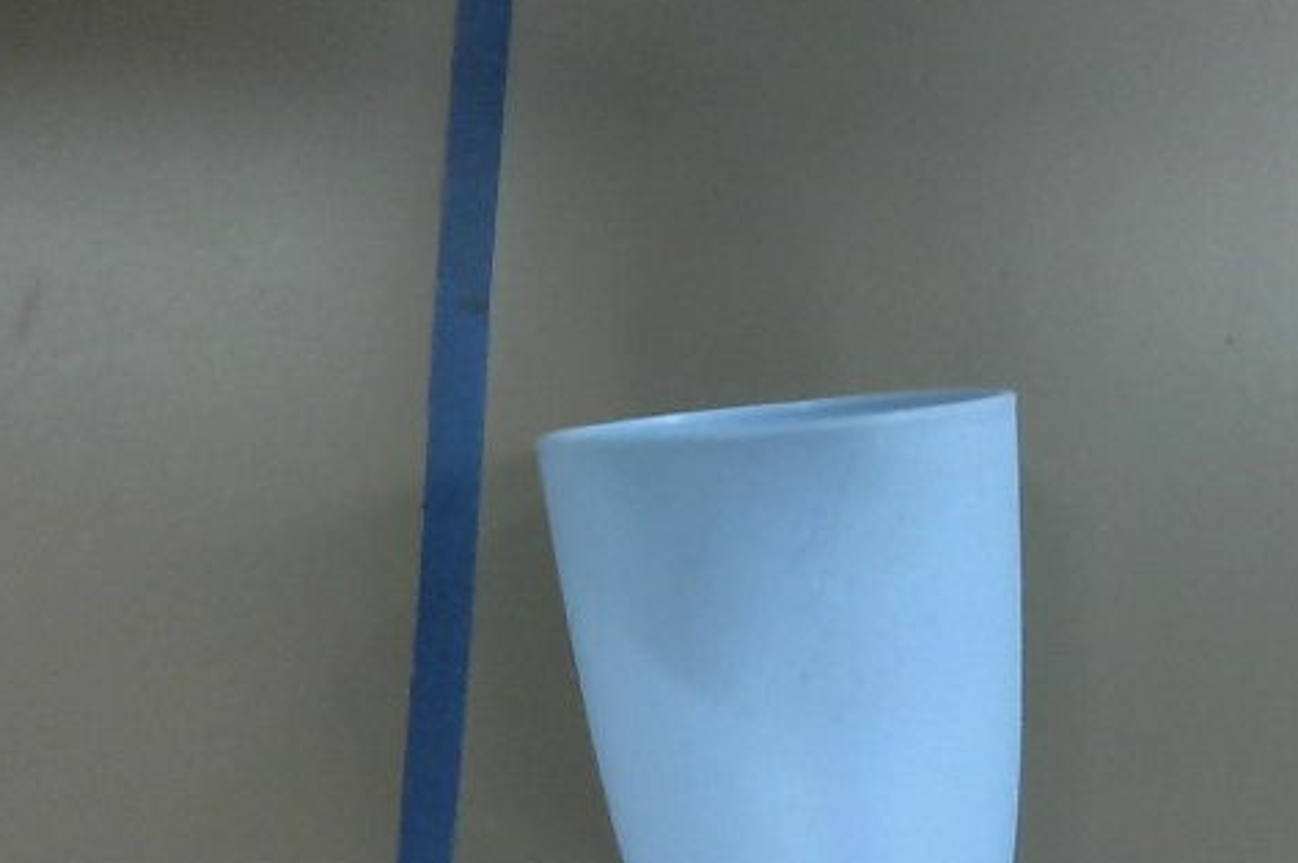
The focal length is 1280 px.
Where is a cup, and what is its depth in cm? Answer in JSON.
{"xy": [787, 575], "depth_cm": 18.3}
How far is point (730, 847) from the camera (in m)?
0.20
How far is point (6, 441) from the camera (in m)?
0.22
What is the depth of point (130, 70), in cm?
22.8
